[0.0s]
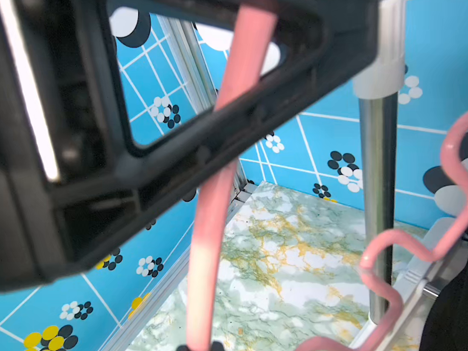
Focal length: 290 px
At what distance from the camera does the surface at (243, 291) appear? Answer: roughly 52.7cm
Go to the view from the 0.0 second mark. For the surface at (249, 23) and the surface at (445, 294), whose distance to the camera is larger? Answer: the surface at (445, 294)
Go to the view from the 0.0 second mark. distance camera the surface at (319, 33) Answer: roughly 7.2cm
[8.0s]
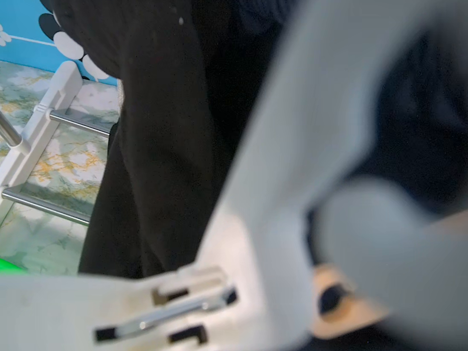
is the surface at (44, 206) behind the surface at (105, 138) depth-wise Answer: no
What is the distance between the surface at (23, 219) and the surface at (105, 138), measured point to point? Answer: roughly 20.3cm
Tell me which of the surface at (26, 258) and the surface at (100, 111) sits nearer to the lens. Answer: the surface at (26, 258)
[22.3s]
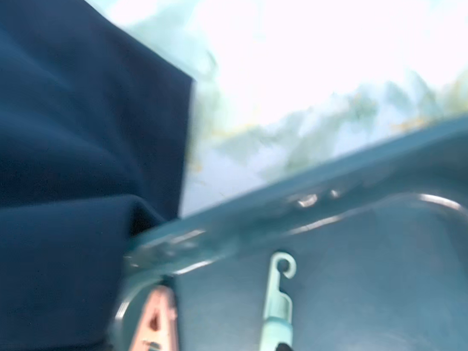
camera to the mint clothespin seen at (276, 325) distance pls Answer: roughly 14.4cm
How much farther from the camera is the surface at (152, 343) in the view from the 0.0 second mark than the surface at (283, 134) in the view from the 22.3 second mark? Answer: 31.1cm
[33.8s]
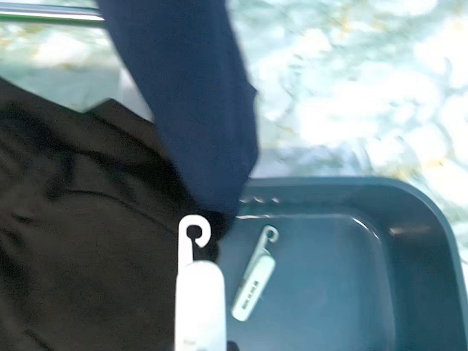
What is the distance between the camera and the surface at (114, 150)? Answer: roughly 15.1cm
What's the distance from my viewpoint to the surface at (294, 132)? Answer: roughly 30.5cm
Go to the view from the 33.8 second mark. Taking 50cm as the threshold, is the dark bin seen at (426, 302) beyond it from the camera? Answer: no
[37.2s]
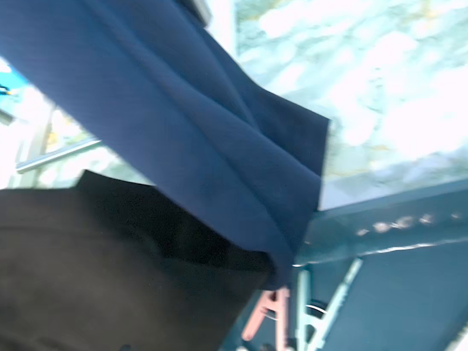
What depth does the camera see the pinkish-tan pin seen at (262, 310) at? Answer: roughly 23.4cm
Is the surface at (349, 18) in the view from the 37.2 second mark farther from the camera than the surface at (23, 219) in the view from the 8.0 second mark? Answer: no
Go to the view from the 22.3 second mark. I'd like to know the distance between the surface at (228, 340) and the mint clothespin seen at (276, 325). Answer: roughly 3.3cm
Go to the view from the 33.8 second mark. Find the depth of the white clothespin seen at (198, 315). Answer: roughly 7.5cm
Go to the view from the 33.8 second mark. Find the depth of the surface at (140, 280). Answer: roughly 12.4cm
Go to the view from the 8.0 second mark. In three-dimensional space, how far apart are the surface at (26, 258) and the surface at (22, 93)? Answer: roughly 31.7cm
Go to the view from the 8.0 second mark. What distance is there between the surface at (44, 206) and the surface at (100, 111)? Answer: roughly 21.0cm
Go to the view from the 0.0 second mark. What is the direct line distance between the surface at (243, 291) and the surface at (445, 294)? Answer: roughly 28.3cm
